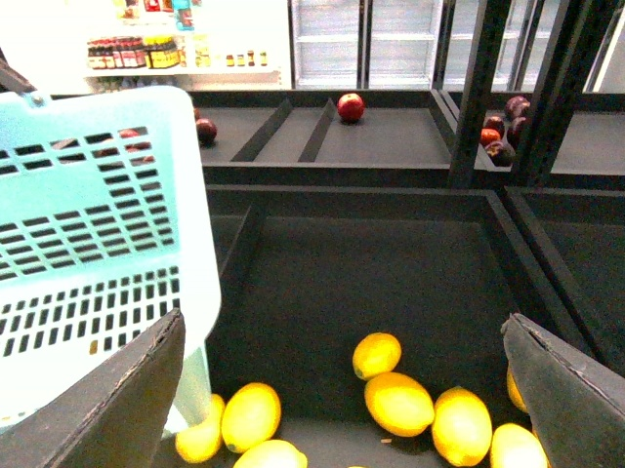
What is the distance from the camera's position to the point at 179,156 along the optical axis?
27.9 centimetres

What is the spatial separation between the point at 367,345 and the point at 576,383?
1.546 ft

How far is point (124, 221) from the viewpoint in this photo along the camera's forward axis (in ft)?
1.33

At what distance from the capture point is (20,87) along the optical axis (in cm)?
31.1

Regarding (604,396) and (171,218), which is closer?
(604,396)

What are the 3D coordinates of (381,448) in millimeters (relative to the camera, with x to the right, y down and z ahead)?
(81, 248, 457)

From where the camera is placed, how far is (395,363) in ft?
1.74

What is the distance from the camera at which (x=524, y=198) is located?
0.84 m

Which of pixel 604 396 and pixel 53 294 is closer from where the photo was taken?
pixel 604 396

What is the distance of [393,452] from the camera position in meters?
0.45

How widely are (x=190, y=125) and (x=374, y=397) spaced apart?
0.37 metres

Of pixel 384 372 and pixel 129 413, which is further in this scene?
pixel 384 372

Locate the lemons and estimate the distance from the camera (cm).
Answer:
[399,402], 45.5 cm

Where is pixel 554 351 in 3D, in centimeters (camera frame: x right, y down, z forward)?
(5.2, 2.4, 8.3)

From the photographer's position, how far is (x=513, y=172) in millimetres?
873

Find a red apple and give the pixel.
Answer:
[351, 106]

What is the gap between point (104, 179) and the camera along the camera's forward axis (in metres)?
0.37

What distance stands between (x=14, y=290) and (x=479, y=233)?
32.45 inches

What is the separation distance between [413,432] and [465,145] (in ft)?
2.03
